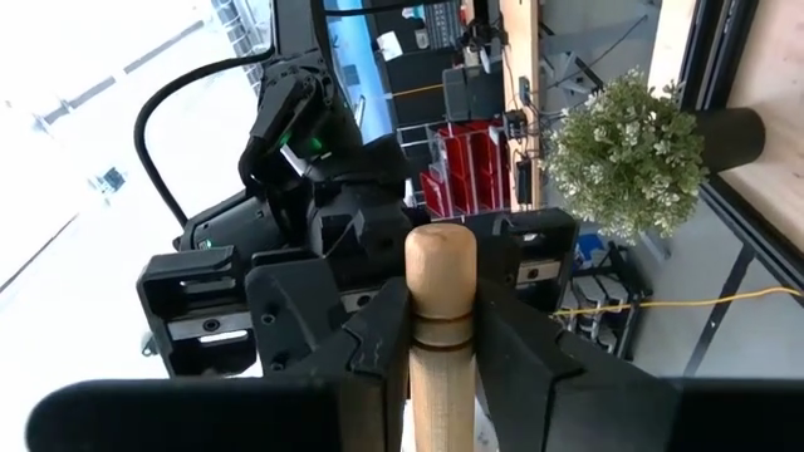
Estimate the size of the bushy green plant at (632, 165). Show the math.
Physical size ≈ 17.1 cm
Edge pixels: (591, 95), (673, 232)
Size in pixels = √((673 - 591)² + (232 - 95)²) = 160 px
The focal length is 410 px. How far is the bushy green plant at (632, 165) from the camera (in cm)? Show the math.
Distance from the camera = focal length · physical size / size in pixels = 410 · 17.1 / 160 = 43.8 cm
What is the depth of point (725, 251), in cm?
188.4
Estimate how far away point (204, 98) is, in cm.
347.8
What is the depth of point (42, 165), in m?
2.180
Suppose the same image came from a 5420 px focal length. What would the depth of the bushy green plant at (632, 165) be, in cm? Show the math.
Distance from the camera = focal length · physical size / size in pixels = 5420 · 17.1 / 160 = 579.3 cm
